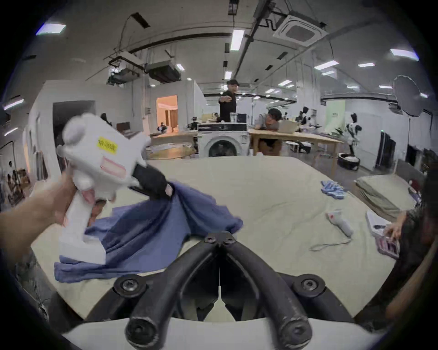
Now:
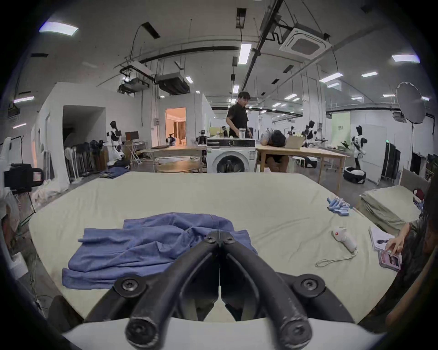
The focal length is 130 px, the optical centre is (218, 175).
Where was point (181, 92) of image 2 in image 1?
[172, 80]
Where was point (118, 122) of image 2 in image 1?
[109, 114]
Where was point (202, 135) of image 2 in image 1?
[194, 121]
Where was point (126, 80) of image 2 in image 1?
[116, 71]
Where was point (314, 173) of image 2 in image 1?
[308, 157]
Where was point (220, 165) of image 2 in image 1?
[212, 149]
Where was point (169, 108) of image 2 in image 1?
[161, 97]
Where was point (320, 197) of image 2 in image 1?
[313, 180]
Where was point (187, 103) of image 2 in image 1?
[178, 91]
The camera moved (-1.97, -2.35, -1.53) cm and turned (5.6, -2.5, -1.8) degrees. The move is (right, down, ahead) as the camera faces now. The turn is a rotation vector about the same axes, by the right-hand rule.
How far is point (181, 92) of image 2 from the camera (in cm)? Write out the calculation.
In image 1: (172, 80)
Lens distortion: too large to triangulate
Estimated depth: about 530.7 cm
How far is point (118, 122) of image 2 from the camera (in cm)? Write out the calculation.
In image 1: (109, 114)
Lens distortion: too large to triangulate
Estimated depth: about 396.1 cm
